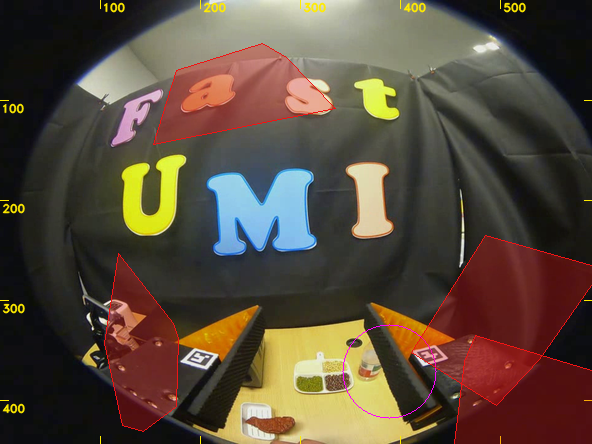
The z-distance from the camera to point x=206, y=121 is 590 millimetres.
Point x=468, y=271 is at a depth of 519 millimetres.
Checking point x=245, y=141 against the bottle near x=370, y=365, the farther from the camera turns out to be point x=245, y=141.
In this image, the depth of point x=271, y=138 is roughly 624 millimetres.
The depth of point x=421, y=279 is 640 millimetres.
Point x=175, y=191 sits 589 millimetres from the camera.
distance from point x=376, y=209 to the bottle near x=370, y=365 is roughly 553 millimetres
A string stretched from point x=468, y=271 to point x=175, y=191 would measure 1128 millimetres.
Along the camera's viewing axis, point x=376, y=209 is 653 millimetres out.
